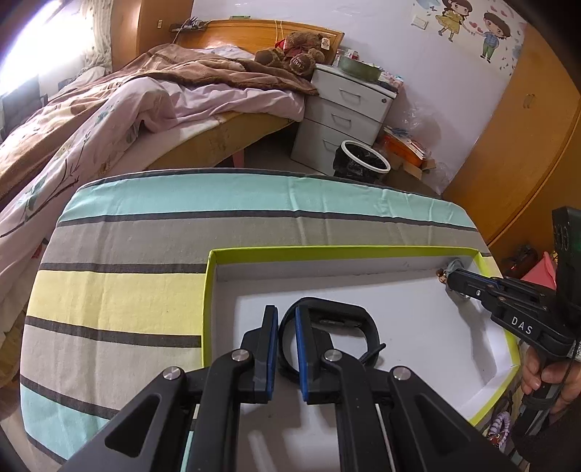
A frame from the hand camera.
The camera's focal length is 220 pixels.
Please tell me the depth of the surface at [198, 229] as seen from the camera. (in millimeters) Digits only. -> 166
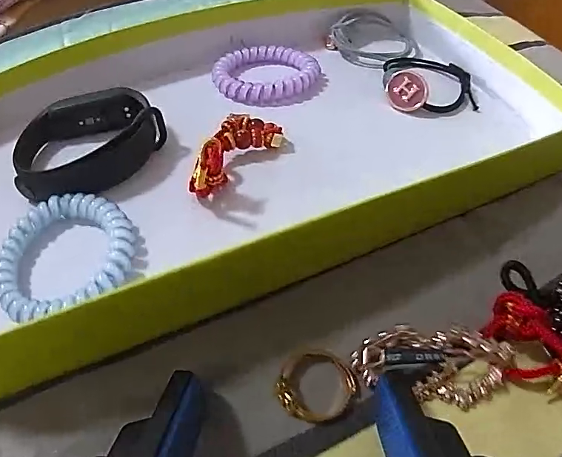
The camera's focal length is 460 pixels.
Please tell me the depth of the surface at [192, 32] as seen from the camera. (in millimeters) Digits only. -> 222
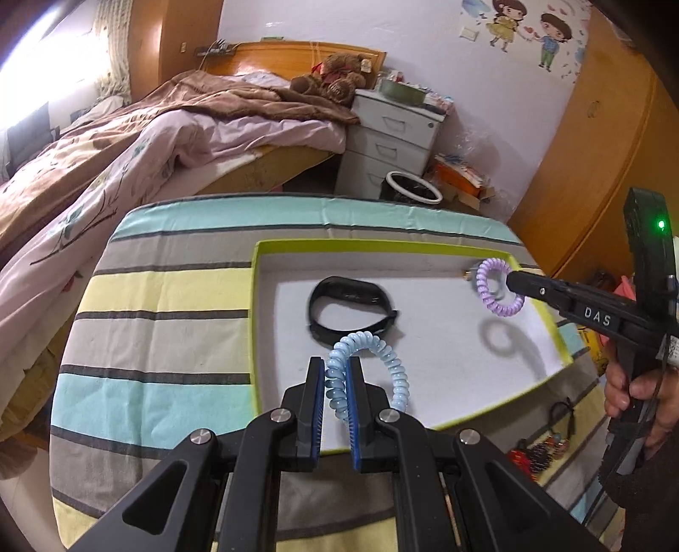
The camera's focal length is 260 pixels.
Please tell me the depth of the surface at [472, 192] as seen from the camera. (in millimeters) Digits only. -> 1174
